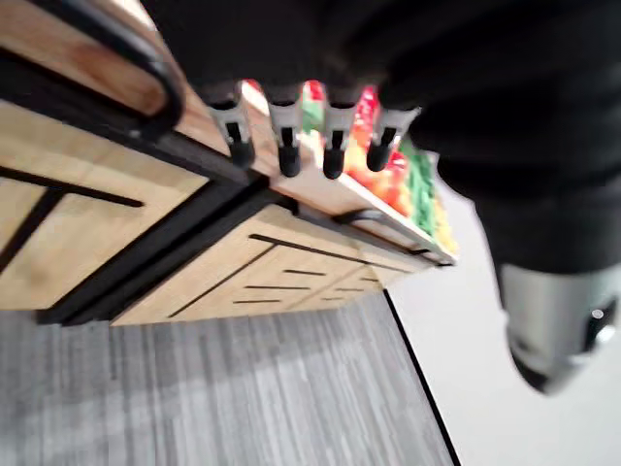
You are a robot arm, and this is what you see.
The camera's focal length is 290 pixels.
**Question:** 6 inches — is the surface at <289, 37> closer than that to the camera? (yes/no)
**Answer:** yes

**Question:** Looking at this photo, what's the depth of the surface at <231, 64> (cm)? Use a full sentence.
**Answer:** From where the picture was taken, the surface at <231, 64> is about 8.3 centimetres away.

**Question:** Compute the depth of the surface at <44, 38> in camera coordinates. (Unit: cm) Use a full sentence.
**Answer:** The surface at <44, 38> appears at a camera distance of 12.1 centimetres.

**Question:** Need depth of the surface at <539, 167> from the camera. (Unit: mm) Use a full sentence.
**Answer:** The range from the camera to the surface at <539, 167> is 95 millimetres.

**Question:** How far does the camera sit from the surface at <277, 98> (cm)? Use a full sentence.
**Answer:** From the lens, the surface at <277, 98> is about 11.9 centimetres away.

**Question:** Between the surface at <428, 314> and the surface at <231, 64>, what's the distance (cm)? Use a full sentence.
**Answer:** The estimated distance from the surface at <231, 64> to the surface at <428, 314> is 185.4 centimetres.

